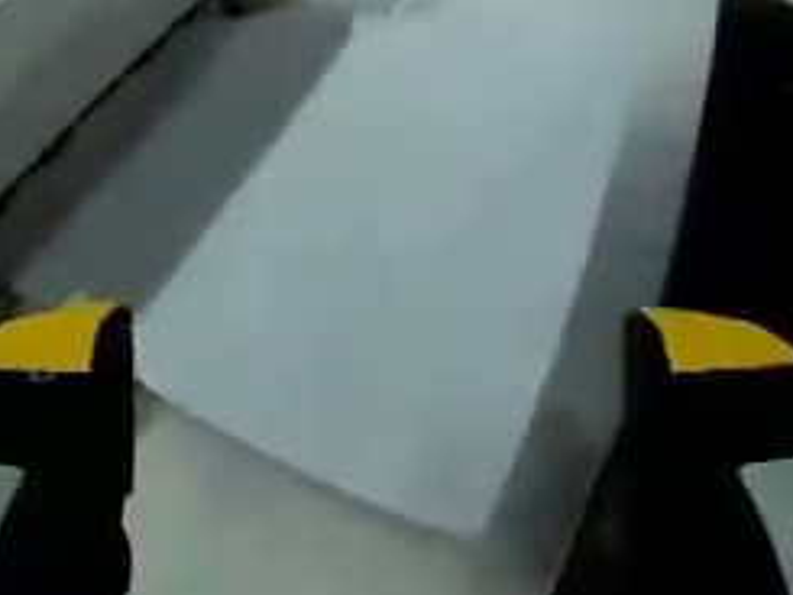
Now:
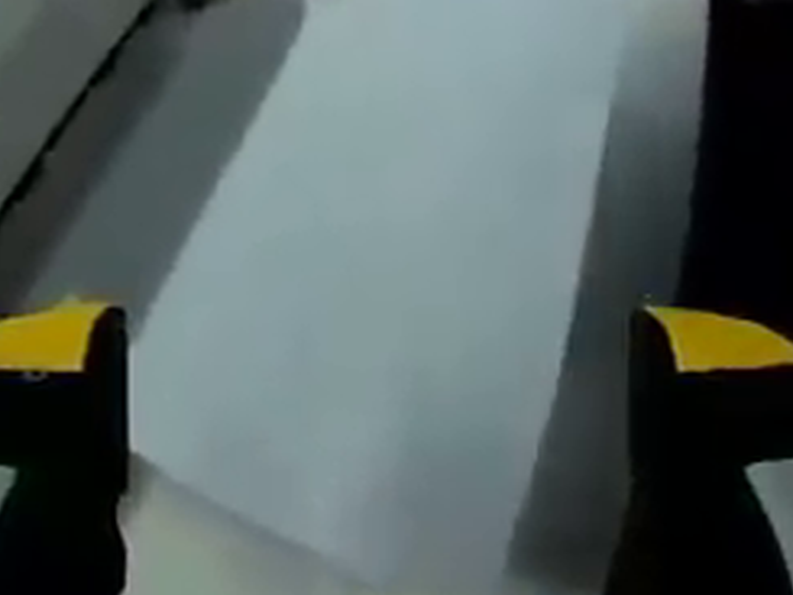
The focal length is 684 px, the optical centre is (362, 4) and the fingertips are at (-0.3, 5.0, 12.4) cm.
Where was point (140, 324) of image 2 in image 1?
[152, 302]
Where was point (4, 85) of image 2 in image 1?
[45, 67]
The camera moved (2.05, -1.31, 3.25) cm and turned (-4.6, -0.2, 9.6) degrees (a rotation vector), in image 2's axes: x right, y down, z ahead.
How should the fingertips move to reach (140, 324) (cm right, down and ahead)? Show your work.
Same point in image 1: (152, 302)
Lens distortion: too large to triangulate
Estimated depth: about 21.4 cm
Right of the camera: about -7.9 cm
Down from the camera: about 11.4 cm
Offset = (right, down, depth) - fingertips = (-7.9, 11.4, 21.4) - (-0.3, 5.0, 12.4) = (-7.6, 6.4, 9.0) cm
If I closed now, would that point be between the fingertips? no
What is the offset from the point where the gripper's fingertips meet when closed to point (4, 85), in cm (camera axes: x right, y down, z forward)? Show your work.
Same point in image 1: (45, 67)
Lens distortion: too large to triangulate
Estimated depth: about 29.5 cm
Right of the camera: about -17.2 cm
Down from the camera: about 3.9 cm
Offset = (right, down, depth) - fingertips = (-17.2, 3.9, 29.5) - (-0.3, 5.0, 12.4) = (-16.9, -1.1, 17.1) cm
If I closed now, would that point be between the fingertips? no
